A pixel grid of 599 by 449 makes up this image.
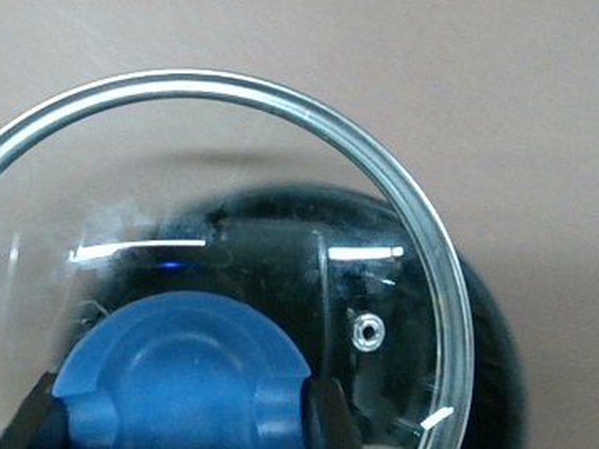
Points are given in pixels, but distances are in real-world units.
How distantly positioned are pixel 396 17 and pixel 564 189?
117mm

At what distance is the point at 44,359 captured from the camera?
0.250m

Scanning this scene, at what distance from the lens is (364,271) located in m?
0.223

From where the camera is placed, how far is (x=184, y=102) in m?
0.285

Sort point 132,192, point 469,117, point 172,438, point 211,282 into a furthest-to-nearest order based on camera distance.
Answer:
1. point 469,117
2. point 132,192
3. point 211,282
4. point 172,438

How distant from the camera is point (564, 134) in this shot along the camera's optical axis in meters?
0.325

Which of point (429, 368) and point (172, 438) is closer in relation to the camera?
point (172, 438)

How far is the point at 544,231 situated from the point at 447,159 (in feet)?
0.196

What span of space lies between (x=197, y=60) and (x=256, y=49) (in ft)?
0.092

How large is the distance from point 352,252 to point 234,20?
0.136 m

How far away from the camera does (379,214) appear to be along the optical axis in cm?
22.6

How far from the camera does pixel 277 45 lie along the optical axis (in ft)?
0.982

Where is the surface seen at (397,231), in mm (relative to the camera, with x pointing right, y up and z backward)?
(32, -2, -221)

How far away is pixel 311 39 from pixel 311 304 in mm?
139

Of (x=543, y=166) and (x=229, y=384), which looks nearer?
(x=229, y=384)

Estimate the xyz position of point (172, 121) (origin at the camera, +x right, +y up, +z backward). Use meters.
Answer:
(-0.057, 0.047, -0.286)

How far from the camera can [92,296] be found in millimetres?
223

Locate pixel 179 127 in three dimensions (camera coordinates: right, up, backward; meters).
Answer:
(-0.054, 0.044, -0.286)

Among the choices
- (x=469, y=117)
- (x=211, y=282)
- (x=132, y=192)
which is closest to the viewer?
(x=211, y=282)

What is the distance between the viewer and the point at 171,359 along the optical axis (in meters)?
0.151

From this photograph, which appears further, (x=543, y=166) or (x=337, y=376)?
(x=543, y=166)

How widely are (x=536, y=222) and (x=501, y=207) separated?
0.75 inches

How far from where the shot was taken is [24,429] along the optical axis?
12.7 cm
